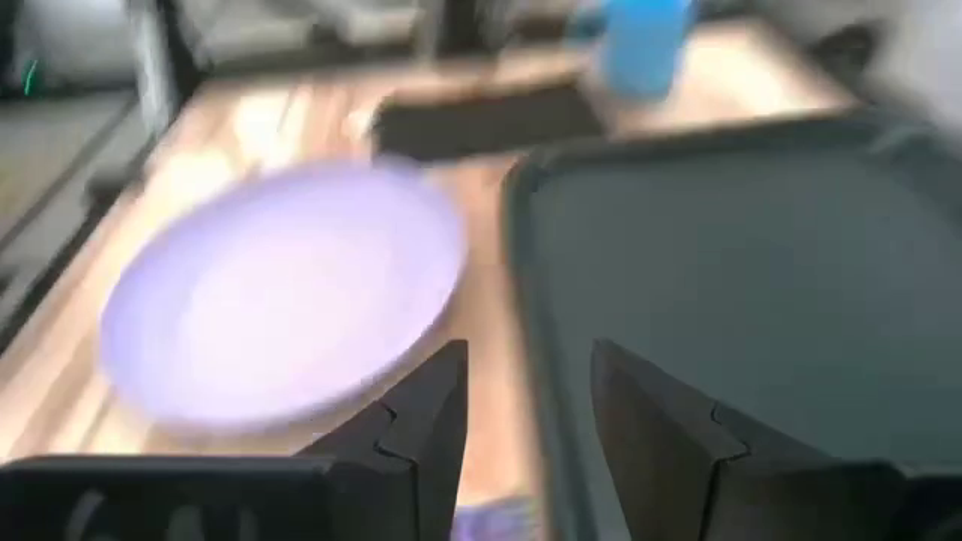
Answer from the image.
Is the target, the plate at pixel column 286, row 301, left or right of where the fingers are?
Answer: Left
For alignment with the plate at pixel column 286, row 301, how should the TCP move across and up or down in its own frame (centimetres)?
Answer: 15.7 centimetres left / 8.9 centimetres down
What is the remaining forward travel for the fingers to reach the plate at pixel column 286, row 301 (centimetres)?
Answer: 23.2 centimetres
